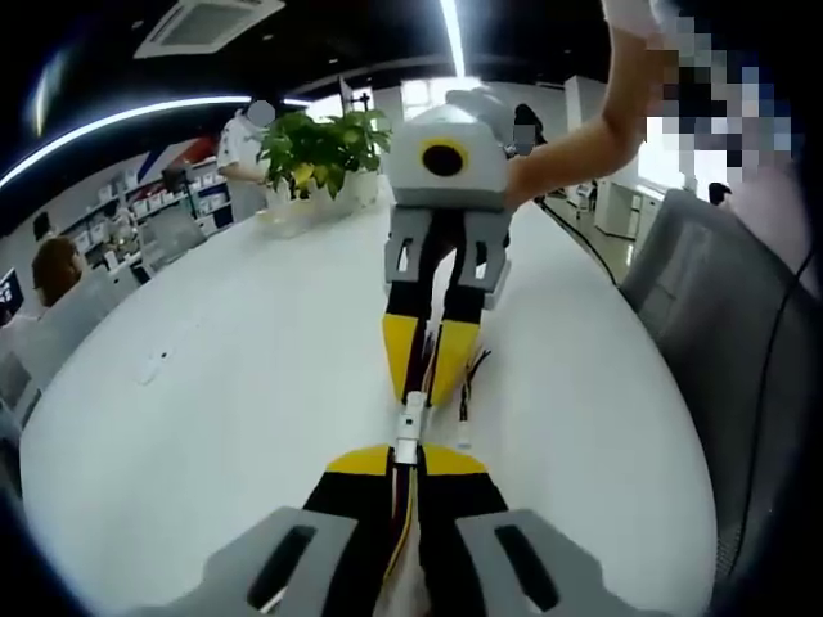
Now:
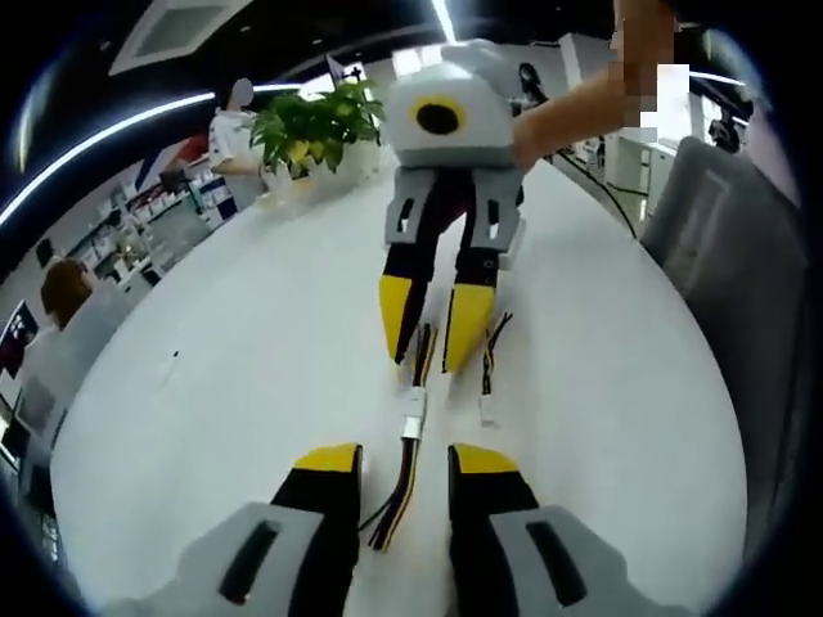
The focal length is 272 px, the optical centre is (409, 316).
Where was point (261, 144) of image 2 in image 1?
[267, 159]
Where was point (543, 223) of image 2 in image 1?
[526, 263]
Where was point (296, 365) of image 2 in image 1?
[286, 380]
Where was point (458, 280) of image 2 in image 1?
[446, 317]
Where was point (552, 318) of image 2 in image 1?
[528, 354]
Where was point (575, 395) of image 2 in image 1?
[545, 424]
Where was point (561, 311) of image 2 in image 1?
[537, 349]
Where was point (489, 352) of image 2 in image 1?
[467, 384]
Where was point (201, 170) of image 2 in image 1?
[202, 173]
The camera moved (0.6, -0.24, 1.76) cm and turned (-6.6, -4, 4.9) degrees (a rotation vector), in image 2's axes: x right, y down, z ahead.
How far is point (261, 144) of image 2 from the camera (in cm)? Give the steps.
In image 1: (267, 159)
Lens distortion: too large to triangulate
Depth ≈ 52.1 cm
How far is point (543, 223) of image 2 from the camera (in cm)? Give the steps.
In image 1: (526, 263)
Lens distortion: too large to triangulate
Depth ≈ 31.1 cm
